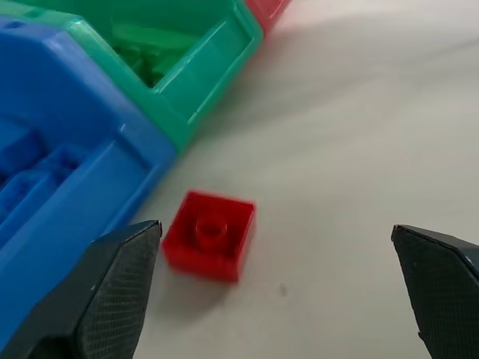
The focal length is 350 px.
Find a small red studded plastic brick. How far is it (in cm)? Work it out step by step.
Position in the image: (206, 241)
Edge pixels: (197, 274), (219, 196)
Size in pixels = sqrt((219 - 197)^2 + (274 - 196)^2) = 81 px
Real size ≈ 3.7 cm
Depth = focal length * real size / size in pixels = 350 * 3.7 / 81 = 16.0 cm
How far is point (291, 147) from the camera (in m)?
0.21
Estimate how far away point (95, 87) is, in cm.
14.7
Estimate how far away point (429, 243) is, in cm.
8.4
